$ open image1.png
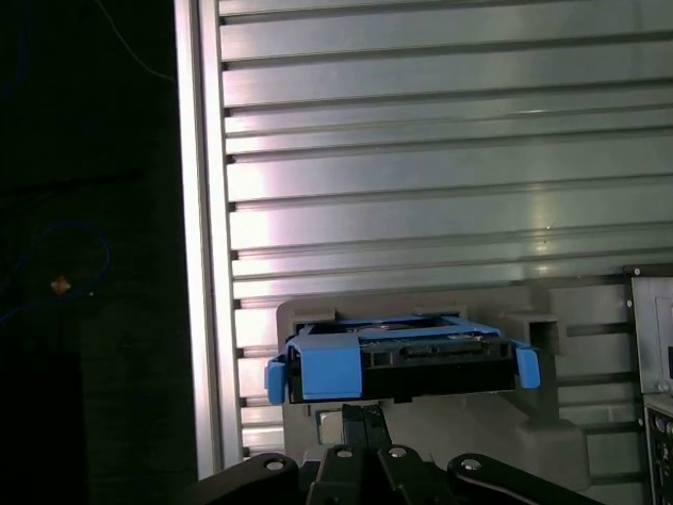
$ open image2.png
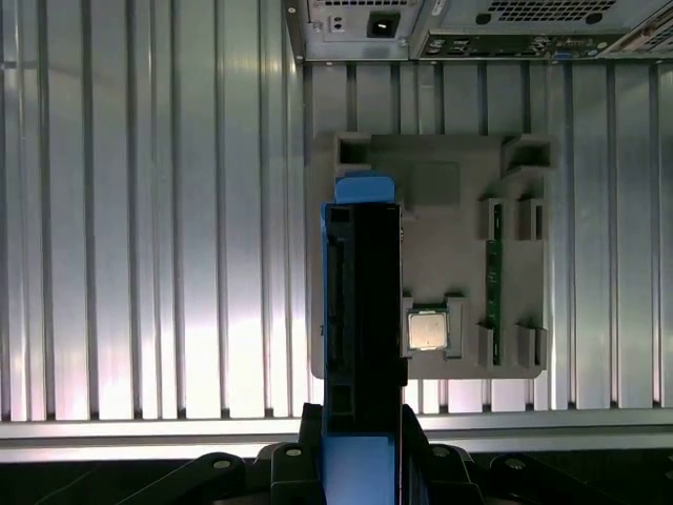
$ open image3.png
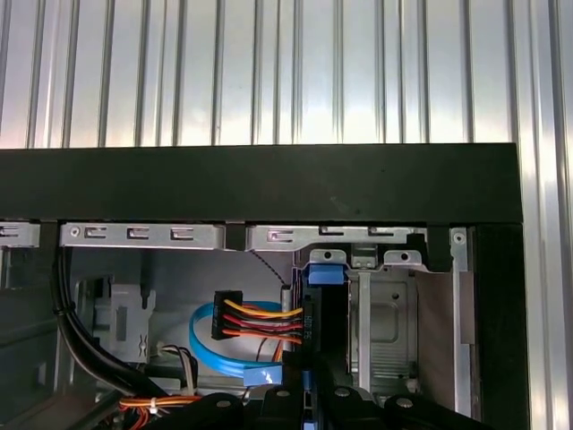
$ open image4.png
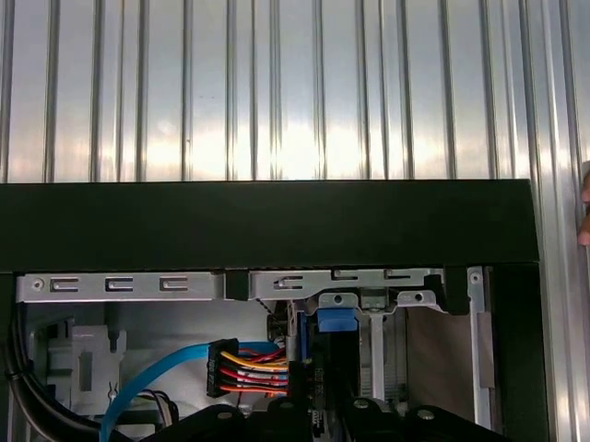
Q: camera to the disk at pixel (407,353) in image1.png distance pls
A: Roughly 18.7 cm
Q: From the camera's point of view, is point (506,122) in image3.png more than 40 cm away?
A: No
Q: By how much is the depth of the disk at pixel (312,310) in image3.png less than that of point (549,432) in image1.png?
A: 2.5 cm
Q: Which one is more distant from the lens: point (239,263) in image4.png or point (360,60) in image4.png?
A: Point (360,60) in image4.png
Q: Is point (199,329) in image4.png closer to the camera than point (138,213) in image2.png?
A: Yes
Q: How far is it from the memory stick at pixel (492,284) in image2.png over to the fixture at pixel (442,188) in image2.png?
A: Roughly 9.5 cm
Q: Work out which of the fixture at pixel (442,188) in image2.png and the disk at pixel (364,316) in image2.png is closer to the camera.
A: The disk
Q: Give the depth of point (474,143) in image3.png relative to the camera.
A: Roughly 15.3 cm
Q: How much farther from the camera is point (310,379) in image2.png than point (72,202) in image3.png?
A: 20.9 cm
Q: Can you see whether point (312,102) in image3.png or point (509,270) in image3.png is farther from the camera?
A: Point (312,102) in image3.png
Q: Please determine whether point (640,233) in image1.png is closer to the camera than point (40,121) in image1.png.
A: Yes
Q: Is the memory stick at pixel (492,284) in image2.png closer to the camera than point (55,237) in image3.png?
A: No
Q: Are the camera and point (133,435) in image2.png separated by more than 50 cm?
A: No
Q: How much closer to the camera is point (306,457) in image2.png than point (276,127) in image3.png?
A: 24.2 cm
